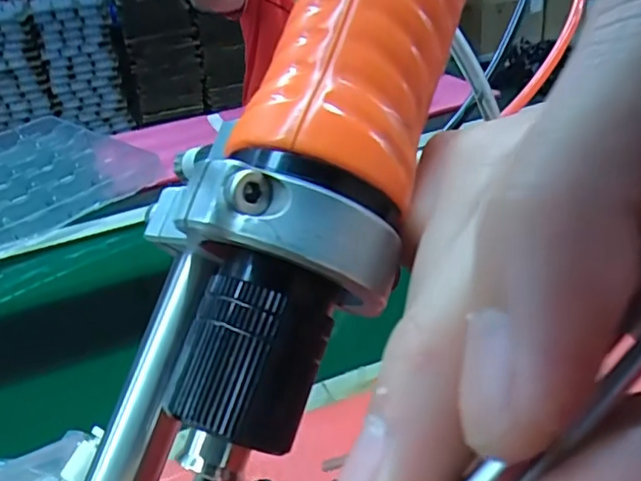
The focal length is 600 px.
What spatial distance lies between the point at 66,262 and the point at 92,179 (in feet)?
0.53

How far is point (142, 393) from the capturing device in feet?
0.37

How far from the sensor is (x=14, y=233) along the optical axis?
31.26 inches

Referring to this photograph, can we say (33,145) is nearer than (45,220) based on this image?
No

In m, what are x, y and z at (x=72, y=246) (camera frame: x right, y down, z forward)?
(-0.346, 0.009, 0.818)

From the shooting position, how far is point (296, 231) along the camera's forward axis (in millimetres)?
88

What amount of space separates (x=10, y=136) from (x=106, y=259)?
0.45m

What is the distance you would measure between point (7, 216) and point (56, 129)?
375 millimetres

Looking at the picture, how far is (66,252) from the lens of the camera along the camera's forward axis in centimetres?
81.8

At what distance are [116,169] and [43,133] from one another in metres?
0.25

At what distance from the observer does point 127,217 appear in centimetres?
83.7

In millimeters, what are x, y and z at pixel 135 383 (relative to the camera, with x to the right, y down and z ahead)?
(-35, 27, 112)

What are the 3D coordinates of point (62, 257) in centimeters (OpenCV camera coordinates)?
(-35.9, 2.4, 81.7)

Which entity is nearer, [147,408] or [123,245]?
[147,408]

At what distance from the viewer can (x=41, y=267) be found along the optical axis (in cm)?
80.7

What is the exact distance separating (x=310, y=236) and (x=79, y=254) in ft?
2.66

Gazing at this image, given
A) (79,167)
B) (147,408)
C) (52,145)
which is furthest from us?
(52,145)

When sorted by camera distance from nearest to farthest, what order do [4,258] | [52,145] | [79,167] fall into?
1. [4,258]
2. [79,167]
3. [52,145]

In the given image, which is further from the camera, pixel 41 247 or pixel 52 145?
pixel 52 145

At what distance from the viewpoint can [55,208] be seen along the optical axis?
817mm

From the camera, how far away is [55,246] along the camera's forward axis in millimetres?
809

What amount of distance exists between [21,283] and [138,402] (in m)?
0.78

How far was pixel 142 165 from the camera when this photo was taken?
0.94 metres
